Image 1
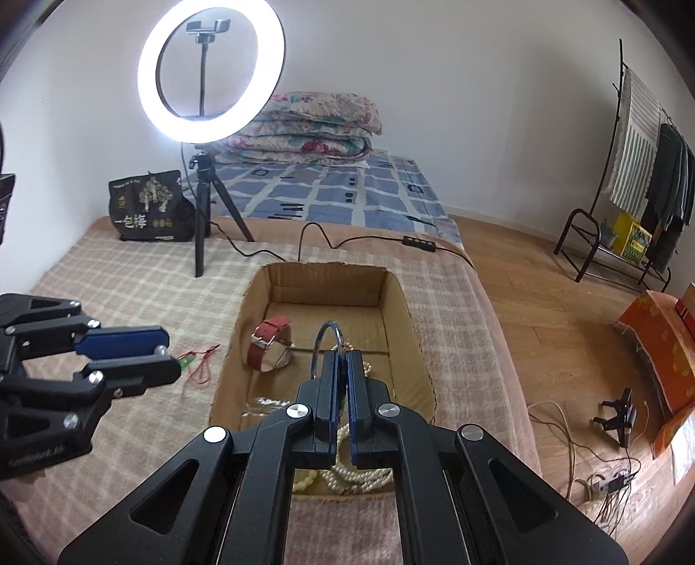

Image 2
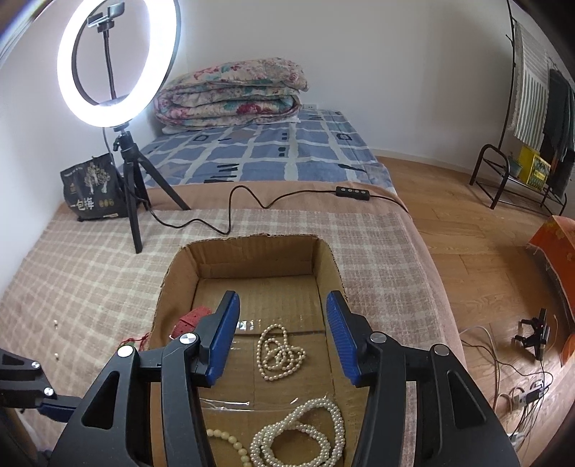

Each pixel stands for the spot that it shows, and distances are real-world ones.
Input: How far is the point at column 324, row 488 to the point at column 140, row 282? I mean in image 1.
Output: approximately 41.5 cm
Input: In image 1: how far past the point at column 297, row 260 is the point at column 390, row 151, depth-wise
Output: approximately 93.9 cm
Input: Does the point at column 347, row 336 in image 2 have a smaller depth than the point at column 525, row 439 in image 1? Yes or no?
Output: yes
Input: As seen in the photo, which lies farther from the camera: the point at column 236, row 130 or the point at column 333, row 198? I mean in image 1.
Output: the point at column 333, row 198
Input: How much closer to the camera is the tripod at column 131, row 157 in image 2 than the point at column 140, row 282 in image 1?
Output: 8.4 cm
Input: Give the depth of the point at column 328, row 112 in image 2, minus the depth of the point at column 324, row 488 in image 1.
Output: 96.6 cm
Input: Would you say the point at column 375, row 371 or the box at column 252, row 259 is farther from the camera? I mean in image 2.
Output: the box at column 252, row 259
